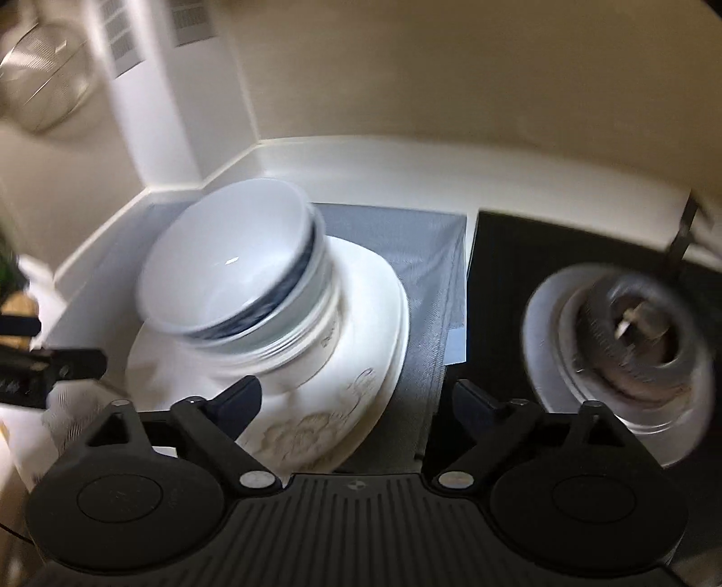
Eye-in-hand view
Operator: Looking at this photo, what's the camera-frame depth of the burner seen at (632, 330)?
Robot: The depth is 175mm.
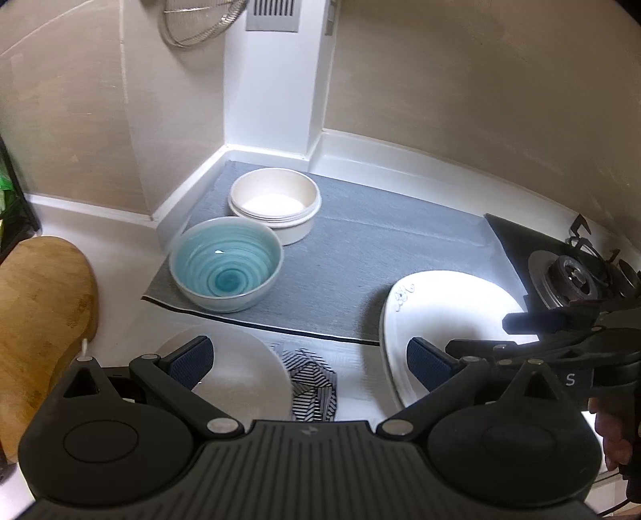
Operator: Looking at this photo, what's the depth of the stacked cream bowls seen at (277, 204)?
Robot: The depth is 418mm.
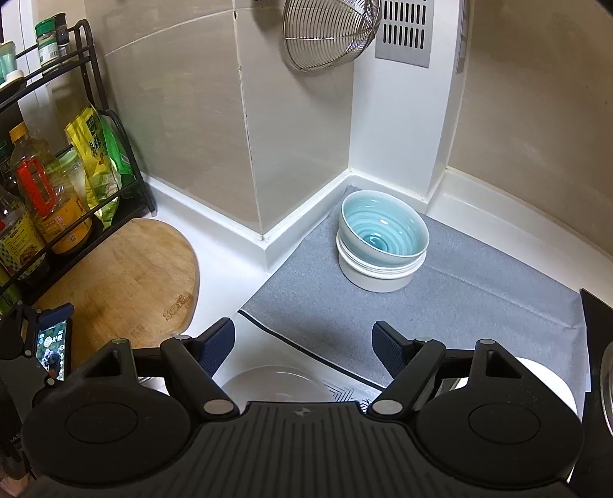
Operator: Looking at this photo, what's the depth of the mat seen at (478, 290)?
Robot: The depth is 367mm.
